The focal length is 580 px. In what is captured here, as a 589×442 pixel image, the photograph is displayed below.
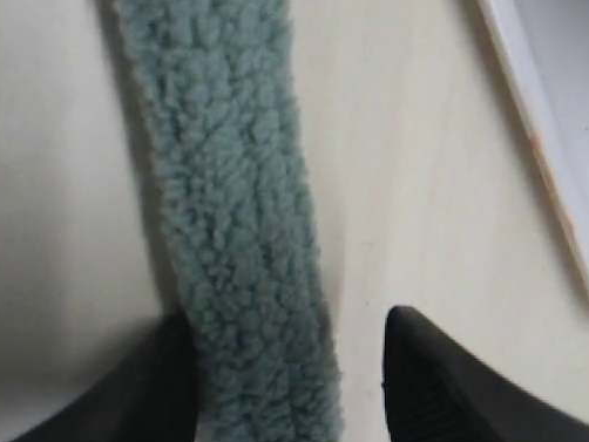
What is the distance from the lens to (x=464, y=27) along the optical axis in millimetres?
144

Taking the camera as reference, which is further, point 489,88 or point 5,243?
point 489,88

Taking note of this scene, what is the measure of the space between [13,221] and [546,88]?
14.1 cm

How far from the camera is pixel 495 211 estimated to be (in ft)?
0.552

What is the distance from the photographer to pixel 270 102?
0.349 ft

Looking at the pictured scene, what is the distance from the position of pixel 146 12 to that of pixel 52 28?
17 millimetres

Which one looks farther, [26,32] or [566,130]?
[566,130]

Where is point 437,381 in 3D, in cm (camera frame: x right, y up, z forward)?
(2.1, -2.4, 8.7)

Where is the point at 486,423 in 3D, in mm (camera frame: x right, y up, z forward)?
(24, -25, 74)

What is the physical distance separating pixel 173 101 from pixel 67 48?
2.0 centimetres

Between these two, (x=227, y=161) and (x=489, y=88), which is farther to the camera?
(x=489, y=88)

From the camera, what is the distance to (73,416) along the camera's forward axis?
3.03 inches

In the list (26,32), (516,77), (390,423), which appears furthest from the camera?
(516,77)

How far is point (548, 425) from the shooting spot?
0.240 feet

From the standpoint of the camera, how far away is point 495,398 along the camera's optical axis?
0.266 ft

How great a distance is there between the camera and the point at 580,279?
0.199m

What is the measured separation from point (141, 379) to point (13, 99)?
0.051 m

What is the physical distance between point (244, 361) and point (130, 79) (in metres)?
0.060

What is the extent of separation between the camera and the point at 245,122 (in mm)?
105

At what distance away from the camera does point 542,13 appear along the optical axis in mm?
157

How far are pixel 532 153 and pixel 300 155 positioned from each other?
0.085m

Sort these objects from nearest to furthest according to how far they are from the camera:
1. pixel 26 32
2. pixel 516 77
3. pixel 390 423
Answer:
pixel 26 32 < pixel 390 423 < pixel 516 77

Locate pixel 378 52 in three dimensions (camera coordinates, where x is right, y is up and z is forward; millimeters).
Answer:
(19, 38, 133)
